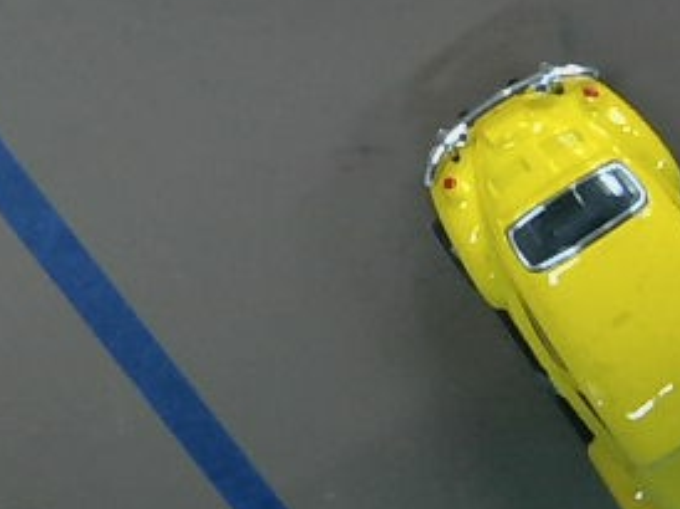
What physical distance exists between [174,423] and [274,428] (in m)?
0.022

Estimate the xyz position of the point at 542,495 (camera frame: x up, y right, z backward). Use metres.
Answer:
(-0.054, 0.046, -0.270)

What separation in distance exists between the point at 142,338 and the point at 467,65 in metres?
0.093

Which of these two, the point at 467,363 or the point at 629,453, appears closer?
the point at 629,453

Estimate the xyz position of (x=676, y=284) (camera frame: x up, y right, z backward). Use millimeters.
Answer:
(-5, 62, -217)

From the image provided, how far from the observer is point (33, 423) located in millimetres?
260

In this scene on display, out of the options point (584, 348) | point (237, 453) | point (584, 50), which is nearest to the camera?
point (584, 348)

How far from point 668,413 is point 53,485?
0.135 metres

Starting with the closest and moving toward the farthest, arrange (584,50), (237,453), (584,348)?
(584,348) < (584,50) < (237,453)

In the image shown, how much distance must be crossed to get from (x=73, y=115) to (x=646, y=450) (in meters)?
0.134

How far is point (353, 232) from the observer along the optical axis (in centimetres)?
25.0

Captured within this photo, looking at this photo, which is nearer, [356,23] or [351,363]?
[356,23]

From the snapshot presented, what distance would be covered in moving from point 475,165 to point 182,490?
0.101 meters

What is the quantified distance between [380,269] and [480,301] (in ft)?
0.076

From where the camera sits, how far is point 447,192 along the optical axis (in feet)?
0.762

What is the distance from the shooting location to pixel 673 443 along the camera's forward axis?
227 millimetres

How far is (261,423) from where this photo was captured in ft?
0.860

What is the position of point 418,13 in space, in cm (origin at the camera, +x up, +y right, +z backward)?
(5.0, 1.6, -23.7)

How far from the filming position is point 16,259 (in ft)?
0.817

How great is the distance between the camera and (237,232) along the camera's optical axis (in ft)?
0.818

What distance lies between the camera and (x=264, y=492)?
0.267m

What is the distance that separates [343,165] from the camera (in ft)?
0.807
